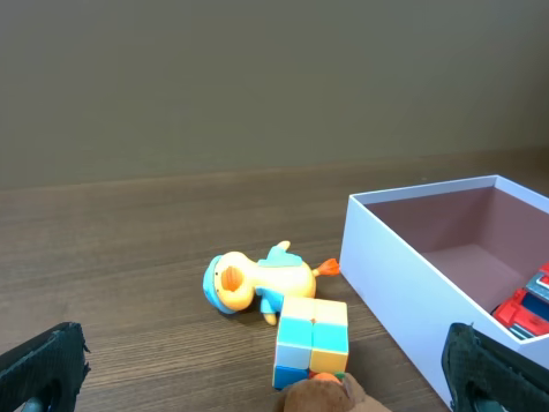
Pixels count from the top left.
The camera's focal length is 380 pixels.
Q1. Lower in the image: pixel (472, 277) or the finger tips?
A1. the finger tips

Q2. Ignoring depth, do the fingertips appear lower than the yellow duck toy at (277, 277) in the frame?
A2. yes

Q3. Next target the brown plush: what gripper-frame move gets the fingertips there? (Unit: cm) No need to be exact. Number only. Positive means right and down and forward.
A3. 3, 11, 7

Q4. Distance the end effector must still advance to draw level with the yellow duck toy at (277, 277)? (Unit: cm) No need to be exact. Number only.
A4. 20

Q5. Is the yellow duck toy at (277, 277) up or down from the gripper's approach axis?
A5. down

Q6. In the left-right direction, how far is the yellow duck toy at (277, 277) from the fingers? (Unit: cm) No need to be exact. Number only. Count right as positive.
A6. 1

